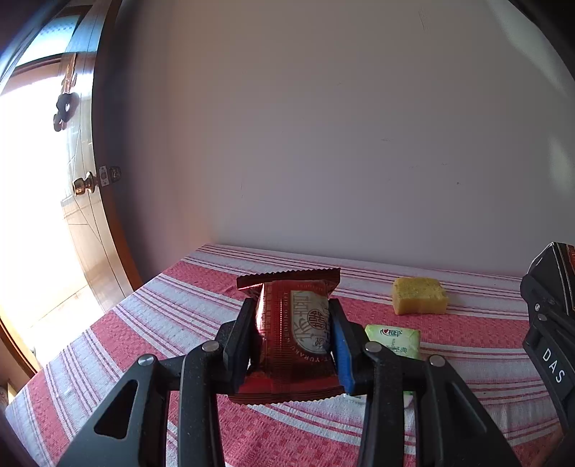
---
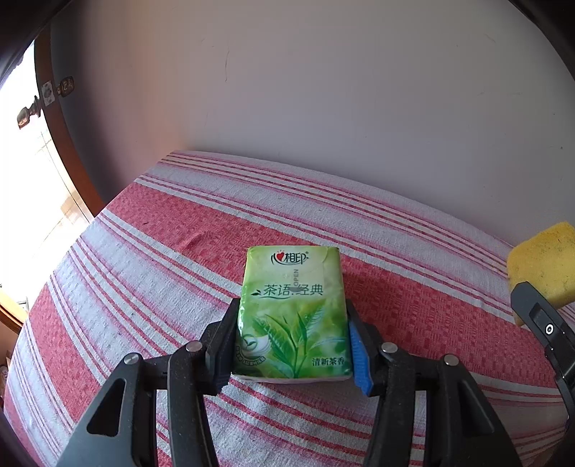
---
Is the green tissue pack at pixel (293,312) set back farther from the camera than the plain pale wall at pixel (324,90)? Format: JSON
{"answer": false}
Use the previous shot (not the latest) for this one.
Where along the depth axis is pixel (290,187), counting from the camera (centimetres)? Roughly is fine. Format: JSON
{"answer_cm": 36}
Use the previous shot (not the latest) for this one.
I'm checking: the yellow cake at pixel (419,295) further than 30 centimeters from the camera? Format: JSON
{"answer": false}
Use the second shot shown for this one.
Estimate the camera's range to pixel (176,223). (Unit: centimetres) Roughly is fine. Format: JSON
{"answer_cm": 18}
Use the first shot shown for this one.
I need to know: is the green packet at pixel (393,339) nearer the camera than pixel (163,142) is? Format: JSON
{"answer": true}
